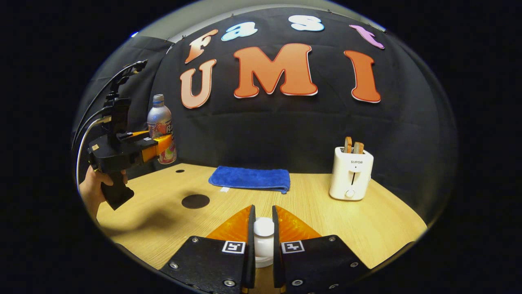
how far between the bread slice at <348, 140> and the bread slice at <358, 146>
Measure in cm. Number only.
4.5

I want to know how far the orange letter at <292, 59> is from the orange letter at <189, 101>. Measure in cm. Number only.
60.2

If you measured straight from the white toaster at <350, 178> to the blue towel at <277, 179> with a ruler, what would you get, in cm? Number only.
28.2

